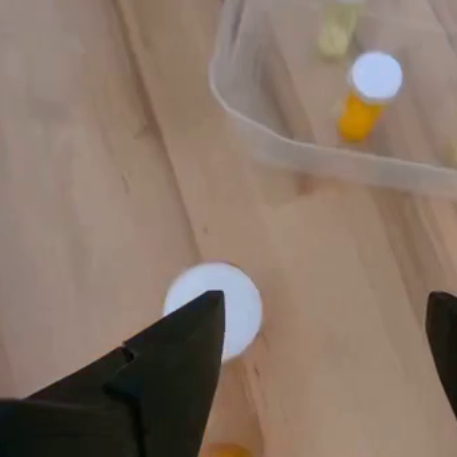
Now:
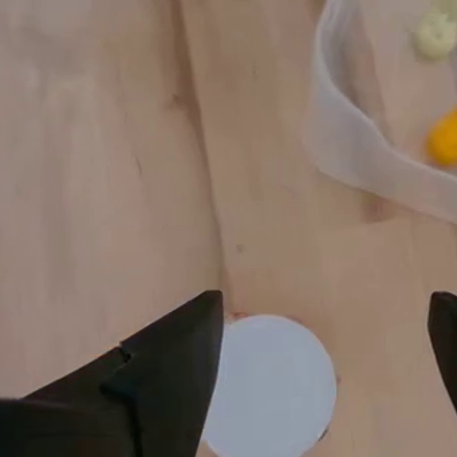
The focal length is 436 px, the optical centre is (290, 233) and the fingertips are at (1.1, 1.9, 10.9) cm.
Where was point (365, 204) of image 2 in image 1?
[296, 181]
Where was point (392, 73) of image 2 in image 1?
[303, 77]
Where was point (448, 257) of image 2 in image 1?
[371, 216]
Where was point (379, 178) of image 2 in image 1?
[301, 162]
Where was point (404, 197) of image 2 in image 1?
[323, 172]
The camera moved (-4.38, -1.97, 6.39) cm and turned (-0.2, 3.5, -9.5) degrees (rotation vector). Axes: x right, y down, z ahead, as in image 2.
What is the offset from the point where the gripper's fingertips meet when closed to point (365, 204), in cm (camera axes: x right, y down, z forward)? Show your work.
In image 1: (296, 181)
Lens distortion: small
With the camera's turn undone = (296, 181) rotated by (0.2, -3.5, 9.5) degrees = (278, 179)
Shift in x = 278 − 365 = -87 px
Pixels from centre = 278 − 290 = -12 px
Depth = (focal length × move right − pixels from centre × move ahead) ÷ shift = (436 × (-4.38) − (-12) × 6.39) ÷ (-87) = (-1909.68 − (-76.68)) ÷ (-87) = -1833 ÷ (-87) = 21.1 cm
Right of the camera = (x − centre x) × depth ÷ focal length = (365 − 290) × 21.1 ÷ 436 = 3.6 cm
Down from the camera = (y − centre y) × depth ÷ focal length = (204 − 233) × 21.1 ÷ 436 = -1.4 cm
Offset = (right, down, depth) − fingertips = (3.6, -1.4, 21.1) − (1.1, 1.9, 10.9) = (2.5, -3.3, 10.2) cm
Between the fingers? no
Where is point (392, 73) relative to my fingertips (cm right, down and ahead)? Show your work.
In image 1: (303, 77)
Lens distortion: small
With the camera's turn undone = (303, 77) rotated by (0.2, -3.5, 9.5) degrees = (302, 78)
Shift in x = 302 − 392 = -90 px
Pixels from centre = 302 − 290 = 12 px
Depth = (focal length × move right − pixels from centre × move ahead) ÷ shift = (436 × (-4.38) − 12 × 6.39) ÷ (-90) = (-1909.68 − 76.68) ÷ (-90) = -1986.36 ÷ (-90) = 22.1 cm
Right of the camera = (x − centre x) × depth ÷ focal length = (392 − 290) × 22.1 ÷ 436 = 5.2 cm
Down from the camera = (y − centre y) × depth ÷ focal length = (73 − 233) × 22.1 ÷ 436 = -8.1 cm
Offset = (right, down, depth) − fingertips = (5.2, -8.1, 22.1) − (1.1, 1.9, 10.9) = (4.1, -10.0, 11.2) cm
Between the fingers? no
